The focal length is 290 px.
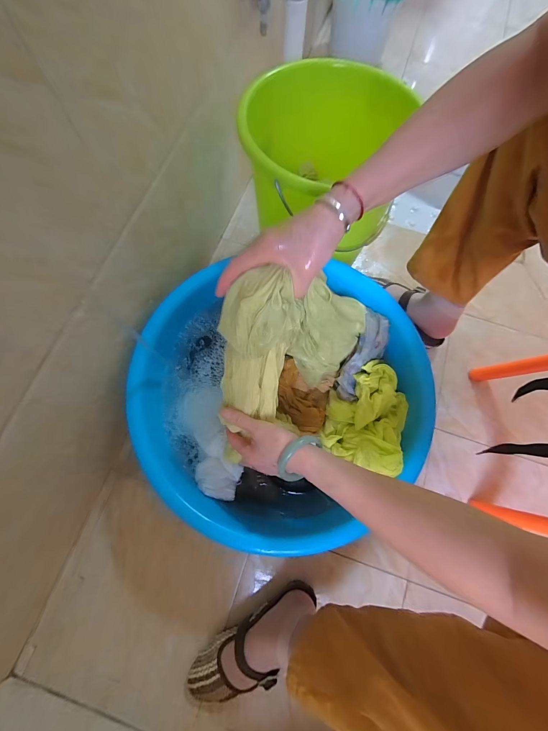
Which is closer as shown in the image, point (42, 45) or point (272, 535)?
point (42, 45)

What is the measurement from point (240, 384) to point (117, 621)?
53.3 centimetres

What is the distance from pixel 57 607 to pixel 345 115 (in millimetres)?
1043

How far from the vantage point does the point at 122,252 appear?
41.4 cm

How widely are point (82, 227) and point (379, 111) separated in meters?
0.57

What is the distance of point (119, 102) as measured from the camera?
0.33 meters

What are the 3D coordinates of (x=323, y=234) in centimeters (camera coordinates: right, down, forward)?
(5.0, -13.3, 29.4)

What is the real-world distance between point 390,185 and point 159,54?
0.34 meters

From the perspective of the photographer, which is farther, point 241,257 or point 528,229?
point 528,229

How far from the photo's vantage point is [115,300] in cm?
43.5

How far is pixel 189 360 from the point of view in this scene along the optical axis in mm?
537

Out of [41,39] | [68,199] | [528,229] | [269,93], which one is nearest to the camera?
[41,39]

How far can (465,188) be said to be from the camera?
0.40 m

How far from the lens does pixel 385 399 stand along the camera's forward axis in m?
0.47

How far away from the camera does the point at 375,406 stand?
1.543ft

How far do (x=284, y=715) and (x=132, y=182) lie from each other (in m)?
0.85

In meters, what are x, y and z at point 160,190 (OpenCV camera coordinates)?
(-0.177, -0.275, 0.452)

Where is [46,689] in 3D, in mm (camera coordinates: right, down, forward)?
(-371, 528, 471)

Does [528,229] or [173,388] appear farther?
[173,388]

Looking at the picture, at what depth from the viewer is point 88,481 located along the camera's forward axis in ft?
1.71

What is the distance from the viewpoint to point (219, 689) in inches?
18.39

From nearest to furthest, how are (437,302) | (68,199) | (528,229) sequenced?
1. (68,199)
2. (528,229)
3. (437,302)

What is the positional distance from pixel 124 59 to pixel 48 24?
10.0 cm
